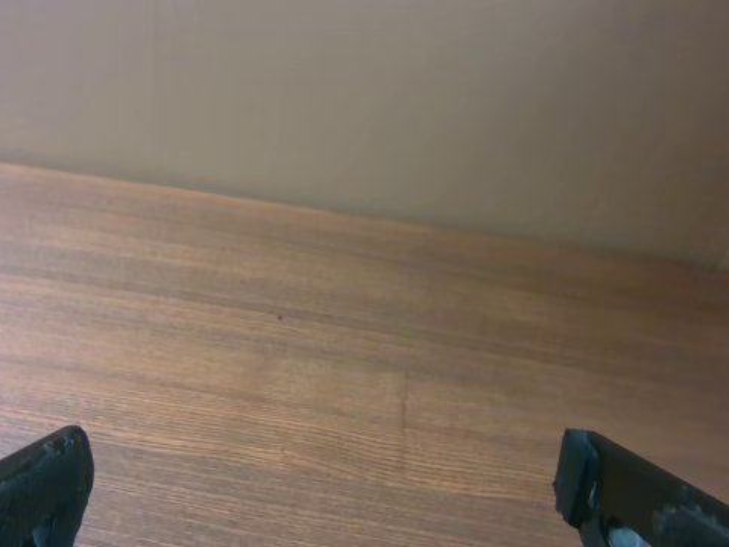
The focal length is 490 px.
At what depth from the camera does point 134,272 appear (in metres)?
0.43

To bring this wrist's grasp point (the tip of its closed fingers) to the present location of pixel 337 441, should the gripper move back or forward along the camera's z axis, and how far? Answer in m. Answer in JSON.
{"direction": "forward", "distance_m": 0.219}

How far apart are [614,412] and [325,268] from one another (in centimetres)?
27.7

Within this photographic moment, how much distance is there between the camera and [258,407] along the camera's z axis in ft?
1.07

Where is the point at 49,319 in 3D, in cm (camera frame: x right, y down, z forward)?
(-24.0, 3.5, 35.9)

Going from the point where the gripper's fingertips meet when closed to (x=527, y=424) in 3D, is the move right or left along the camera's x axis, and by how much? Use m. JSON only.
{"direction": "right", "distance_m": 0.122}

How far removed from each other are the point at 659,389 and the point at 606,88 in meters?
0.33

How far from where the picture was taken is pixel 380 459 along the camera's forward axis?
30.9 centimetres

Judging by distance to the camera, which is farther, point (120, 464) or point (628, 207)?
point (628, 207)

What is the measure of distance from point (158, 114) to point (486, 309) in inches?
16.99

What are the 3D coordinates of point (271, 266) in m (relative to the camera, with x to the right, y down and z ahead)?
(-0.093, -0.007, 0.481)

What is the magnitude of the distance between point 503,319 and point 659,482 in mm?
405

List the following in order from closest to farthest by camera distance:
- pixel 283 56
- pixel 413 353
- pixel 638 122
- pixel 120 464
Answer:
1. pixel 120 464
2. pixel 413 353
3. pixel 283 56
4. pixel 638 122

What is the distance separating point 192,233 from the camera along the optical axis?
0.51 metres

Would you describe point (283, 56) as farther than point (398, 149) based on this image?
No

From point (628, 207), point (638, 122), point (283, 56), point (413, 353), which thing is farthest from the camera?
point (628, 207)

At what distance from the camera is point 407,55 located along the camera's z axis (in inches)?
21.21

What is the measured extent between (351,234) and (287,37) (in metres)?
0.23

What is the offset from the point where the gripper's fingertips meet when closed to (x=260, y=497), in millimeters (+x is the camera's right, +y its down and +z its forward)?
(-52, 90, 176)

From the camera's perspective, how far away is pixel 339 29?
1.717ft

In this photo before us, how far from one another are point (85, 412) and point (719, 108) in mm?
690

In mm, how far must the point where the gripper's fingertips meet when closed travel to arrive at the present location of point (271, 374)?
269

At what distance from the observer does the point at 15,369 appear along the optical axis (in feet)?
1.02

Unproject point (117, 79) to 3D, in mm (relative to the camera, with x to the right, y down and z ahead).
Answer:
(-284, -223, 545)

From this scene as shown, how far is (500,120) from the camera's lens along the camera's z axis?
57.7 cm

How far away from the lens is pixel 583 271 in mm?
589

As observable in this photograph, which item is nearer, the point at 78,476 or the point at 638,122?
the point at 78,476
